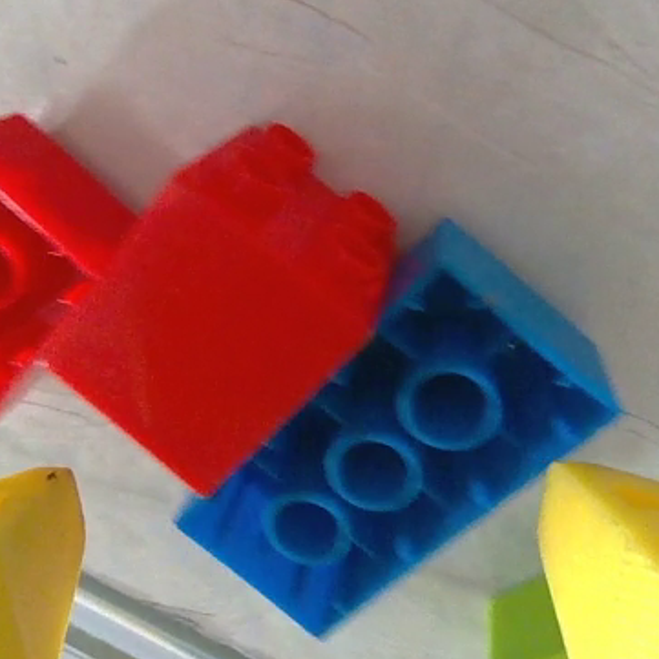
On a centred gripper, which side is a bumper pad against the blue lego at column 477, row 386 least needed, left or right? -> Left.
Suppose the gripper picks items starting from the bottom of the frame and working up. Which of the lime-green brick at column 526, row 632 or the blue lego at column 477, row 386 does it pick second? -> The blue lego.
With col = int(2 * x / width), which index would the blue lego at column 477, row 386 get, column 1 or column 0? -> Column 1.
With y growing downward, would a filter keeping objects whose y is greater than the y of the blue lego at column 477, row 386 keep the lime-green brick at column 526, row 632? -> Yes.
